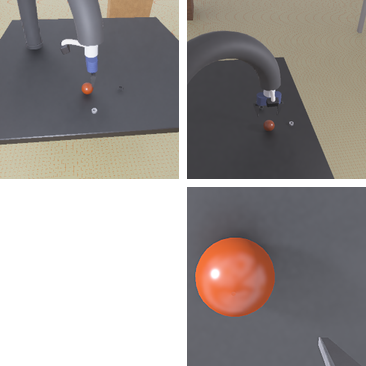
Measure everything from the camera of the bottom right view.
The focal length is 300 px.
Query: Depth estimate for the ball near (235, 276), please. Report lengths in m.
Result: 0.144 m.
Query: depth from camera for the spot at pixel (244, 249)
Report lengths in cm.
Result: 15.0 cm.
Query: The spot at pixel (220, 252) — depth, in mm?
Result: 149 mm.
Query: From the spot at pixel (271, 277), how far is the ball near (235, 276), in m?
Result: 0.021 m.
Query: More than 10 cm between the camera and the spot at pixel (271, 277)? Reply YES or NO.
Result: YES.
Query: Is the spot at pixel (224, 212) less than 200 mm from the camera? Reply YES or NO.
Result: YES.
